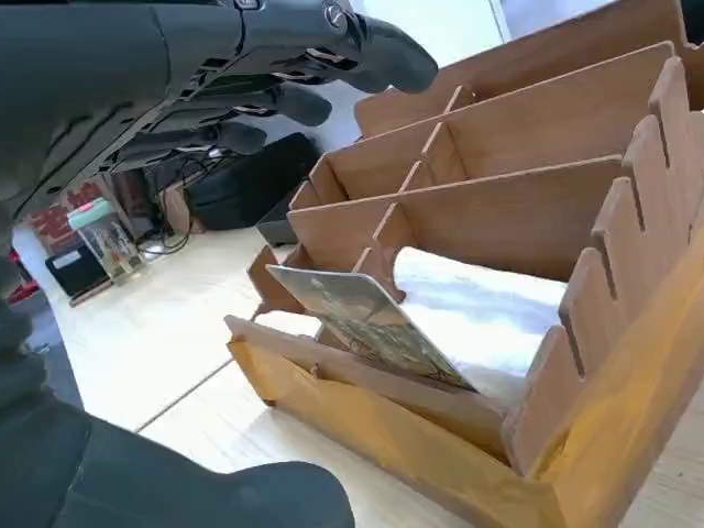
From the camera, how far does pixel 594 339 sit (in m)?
0.14

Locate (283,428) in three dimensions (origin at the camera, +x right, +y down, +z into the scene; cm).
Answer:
(-4.2, 10.0, 28.4)

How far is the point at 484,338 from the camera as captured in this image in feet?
0.55

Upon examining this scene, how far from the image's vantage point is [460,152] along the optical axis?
0.25 metres

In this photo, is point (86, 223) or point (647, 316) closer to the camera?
point (647, 316)

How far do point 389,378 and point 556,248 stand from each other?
82 millimetres

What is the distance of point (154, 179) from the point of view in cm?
130.1

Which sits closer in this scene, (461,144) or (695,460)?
(695,460)

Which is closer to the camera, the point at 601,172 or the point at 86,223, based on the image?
the point at 601,172

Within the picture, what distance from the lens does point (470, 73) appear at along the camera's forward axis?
0.25 meters

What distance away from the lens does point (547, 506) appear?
0.13m

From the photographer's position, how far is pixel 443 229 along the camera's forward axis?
0.22 m

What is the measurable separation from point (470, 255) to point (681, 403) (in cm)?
9.7

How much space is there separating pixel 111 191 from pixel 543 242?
1.40 m

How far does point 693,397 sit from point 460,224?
0.371 feet

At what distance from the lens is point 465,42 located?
53.8 cm

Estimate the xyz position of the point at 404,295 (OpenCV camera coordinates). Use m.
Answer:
(0.025, 0.015, 0.228)

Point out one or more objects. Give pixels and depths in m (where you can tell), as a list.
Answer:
- picture card [371,325]
- box [634,363]: 0.152 m
